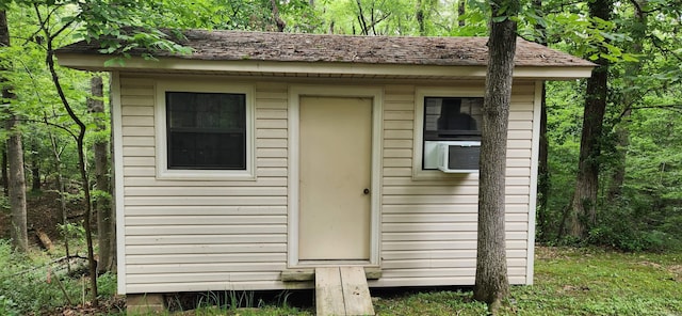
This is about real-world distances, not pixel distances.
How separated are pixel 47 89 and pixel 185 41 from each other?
2.90m

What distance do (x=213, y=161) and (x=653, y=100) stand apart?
8.30 m

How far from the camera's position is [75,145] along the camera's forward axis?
9648 millimetres

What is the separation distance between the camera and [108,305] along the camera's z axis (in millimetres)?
4141

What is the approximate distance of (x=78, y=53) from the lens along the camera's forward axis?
324cm

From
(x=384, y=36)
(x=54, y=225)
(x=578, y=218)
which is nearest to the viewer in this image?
(x=384, y=36)

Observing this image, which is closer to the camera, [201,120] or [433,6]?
[201,120]

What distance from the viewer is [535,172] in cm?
401

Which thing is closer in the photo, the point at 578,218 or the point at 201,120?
the point at 201,120

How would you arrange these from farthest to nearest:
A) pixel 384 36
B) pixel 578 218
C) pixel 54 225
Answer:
pixel 54 225, pixel 578 218, pixel 384 36

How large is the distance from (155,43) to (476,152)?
3.29m

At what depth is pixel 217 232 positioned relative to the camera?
3.83 m

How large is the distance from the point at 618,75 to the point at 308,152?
605 centimetres

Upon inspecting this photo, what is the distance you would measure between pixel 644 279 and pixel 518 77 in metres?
3.06

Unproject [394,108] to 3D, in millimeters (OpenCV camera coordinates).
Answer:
(599, -551, 3910)

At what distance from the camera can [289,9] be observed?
10.5 meters

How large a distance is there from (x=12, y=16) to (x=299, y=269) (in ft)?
29.5

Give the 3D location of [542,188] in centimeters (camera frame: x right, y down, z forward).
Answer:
(412, 62, 717)

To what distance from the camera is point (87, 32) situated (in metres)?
3.08

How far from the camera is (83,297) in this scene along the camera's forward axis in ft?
13.7

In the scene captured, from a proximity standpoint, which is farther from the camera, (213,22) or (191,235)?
(213,22)

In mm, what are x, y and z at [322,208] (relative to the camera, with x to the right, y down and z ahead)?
(-214, 580, 4031)

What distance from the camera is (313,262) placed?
4027mm
